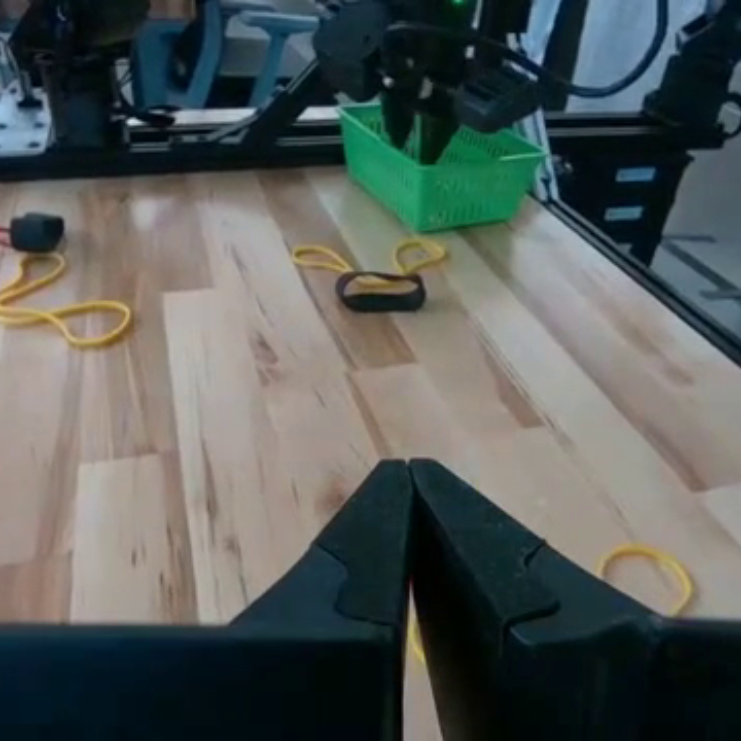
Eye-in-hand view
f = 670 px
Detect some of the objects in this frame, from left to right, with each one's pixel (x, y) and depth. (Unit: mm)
1. black plug: [29, 233]; 436 mm
2. yellow cord: [307, 256]; 465 mm

